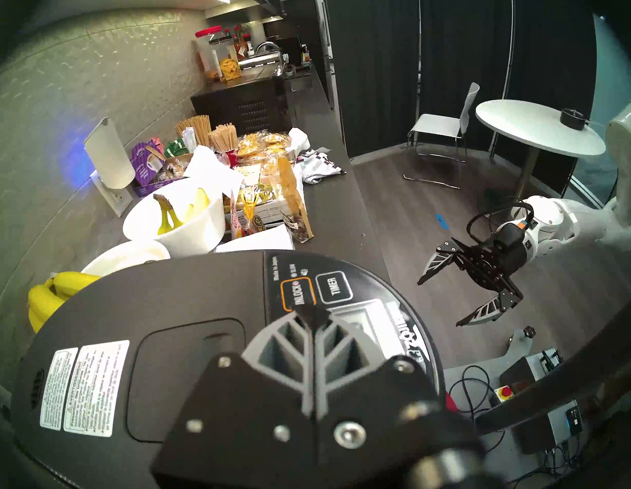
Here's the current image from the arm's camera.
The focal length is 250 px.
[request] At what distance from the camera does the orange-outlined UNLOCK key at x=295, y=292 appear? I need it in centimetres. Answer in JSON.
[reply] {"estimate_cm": 14.2}
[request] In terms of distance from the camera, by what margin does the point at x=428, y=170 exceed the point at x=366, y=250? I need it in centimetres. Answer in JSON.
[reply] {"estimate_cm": 199.5}
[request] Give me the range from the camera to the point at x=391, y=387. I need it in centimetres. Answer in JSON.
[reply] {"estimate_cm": 6.6}
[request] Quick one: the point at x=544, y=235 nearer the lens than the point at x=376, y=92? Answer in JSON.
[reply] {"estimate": true}
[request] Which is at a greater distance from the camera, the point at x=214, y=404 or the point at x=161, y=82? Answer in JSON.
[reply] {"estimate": "point at x=161, y=82"}
